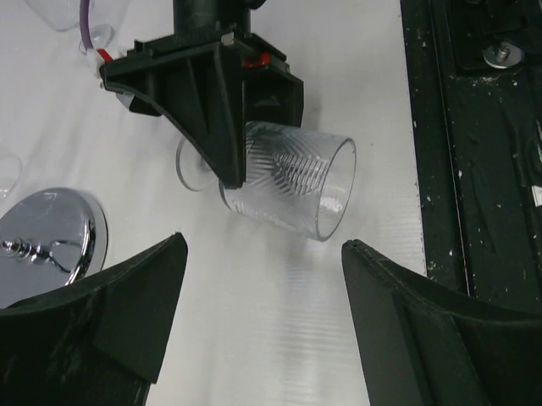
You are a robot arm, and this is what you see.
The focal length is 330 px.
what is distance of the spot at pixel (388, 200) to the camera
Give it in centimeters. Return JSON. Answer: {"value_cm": 26.9}
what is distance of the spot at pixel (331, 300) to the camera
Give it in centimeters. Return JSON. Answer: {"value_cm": 25.0}
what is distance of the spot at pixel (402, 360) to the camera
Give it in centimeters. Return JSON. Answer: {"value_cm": 8.4}
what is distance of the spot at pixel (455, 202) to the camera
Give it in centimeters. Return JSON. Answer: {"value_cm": 25.4}
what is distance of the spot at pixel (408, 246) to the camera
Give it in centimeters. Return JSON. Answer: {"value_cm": 25.0}
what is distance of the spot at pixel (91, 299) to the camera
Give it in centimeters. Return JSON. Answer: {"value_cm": 7.8}
